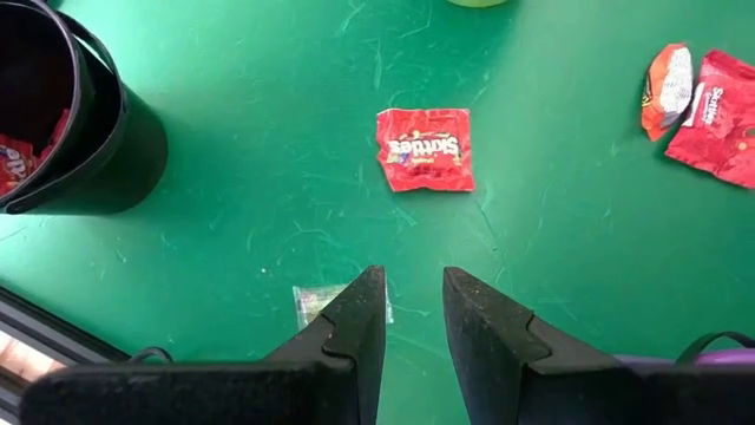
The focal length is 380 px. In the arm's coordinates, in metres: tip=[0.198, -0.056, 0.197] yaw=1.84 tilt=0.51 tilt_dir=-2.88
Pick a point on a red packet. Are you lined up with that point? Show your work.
Red packet: at (422, 135)
Spot straight below the gripper: (393, 280)
Offset right in the picture ≈ 0.025 m
Offset up in the picture ≈ 0.119 m
Picture right, in the arm's axes = (cos(yaw), sin(yaw)) = (cos(1.84), sin(1.84)) = (-0.266, 0.964)
Picture up, in the arm's axes = (-sin(yaw), cos(yaw)) = (-0.964, -0.266)
Move = offset right * picture right + offset up * picture up = 0.025 * (-0.266, 0.964) + 0.119 * (-0.964, -0.266) = (-0.121, -0.008) m
Target = tip + move = (0.198, -0.056) + (-0.121, -0.008) = (0.077, -0.064) m
Length of the move = sqrt((-0.121)^2 + (-0.008)^2) = 0.121 m
Lined up (within 0.02 m)? 0.121 >= 0.02, so no
